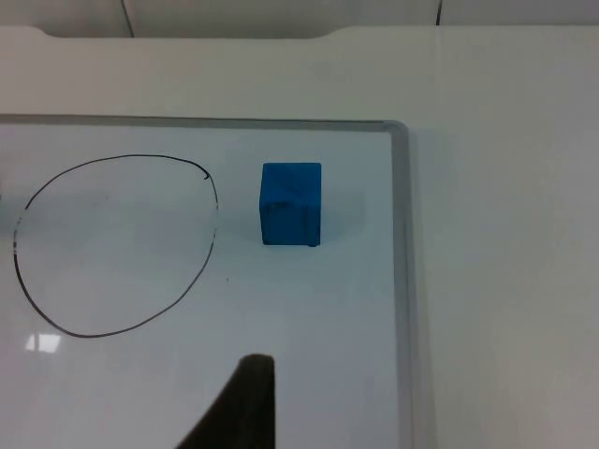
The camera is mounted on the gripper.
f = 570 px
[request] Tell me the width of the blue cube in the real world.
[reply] About 4.8 centimetres, judging by the image.
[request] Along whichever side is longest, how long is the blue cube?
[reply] 6.8 centimetres or so.
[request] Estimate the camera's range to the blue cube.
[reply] 45.4 centimetres from the camera.
